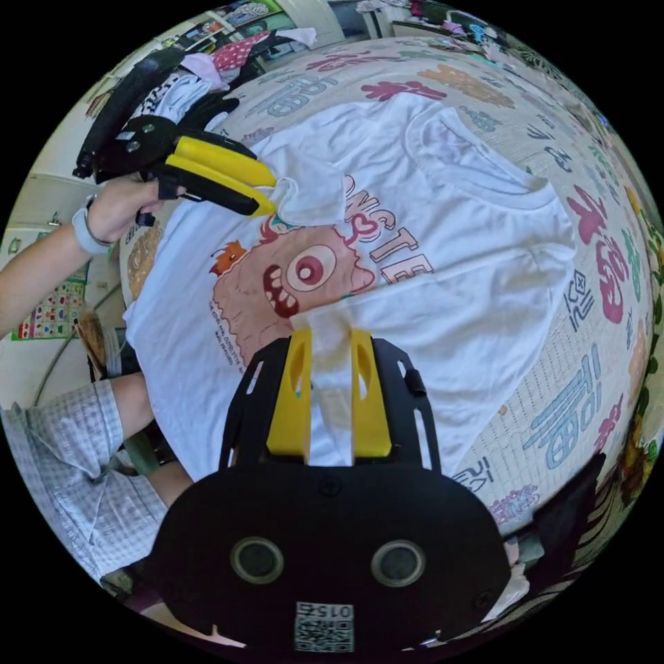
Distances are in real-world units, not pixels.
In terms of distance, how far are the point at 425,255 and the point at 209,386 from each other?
10.42 inches

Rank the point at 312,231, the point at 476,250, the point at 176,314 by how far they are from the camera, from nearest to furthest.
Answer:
the point at 476,250 → the point at 312,231 → the point at 176,314

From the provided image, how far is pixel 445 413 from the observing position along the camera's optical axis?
139mm

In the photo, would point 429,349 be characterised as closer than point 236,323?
Yes

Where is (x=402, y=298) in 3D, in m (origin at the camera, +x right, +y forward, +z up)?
(0.054, 0.144, 0.030)

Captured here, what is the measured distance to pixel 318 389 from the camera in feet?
0.529

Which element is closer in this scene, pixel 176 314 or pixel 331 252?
pixel 331 252

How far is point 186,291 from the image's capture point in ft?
0.680

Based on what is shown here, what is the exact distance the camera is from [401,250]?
142 millimetres

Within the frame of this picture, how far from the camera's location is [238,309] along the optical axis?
0.183 meters

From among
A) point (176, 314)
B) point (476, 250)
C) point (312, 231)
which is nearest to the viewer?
point (476, 250)

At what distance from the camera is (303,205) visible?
162mm

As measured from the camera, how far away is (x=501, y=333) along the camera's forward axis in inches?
4.91

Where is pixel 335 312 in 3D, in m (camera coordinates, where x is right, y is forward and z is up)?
(0.002, 0.155, 0.019)

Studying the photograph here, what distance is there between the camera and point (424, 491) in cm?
4.1

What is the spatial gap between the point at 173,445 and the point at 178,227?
36.7 centimetres

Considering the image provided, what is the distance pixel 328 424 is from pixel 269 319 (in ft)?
0.356

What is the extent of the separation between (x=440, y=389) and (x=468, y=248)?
0.117m

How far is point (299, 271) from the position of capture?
164 millimetres

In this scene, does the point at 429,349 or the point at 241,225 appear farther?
the point at 241,225

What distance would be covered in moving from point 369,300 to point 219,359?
0.558ft

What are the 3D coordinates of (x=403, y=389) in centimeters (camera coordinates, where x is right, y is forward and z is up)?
(3.0, 7.9, -2.2)

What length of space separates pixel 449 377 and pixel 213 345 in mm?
237
